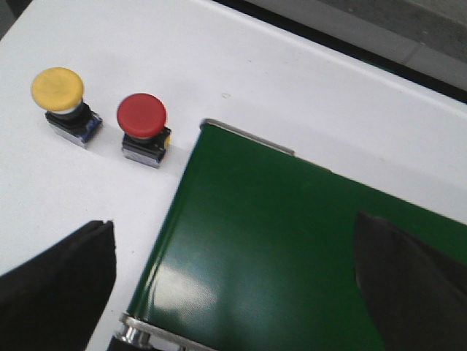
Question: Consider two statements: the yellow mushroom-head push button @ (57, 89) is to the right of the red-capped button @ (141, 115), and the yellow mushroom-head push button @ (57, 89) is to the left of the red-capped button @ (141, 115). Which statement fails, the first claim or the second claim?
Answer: the first claim

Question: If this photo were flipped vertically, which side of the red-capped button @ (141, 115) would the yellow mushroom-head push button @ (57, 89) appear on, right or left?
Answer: left

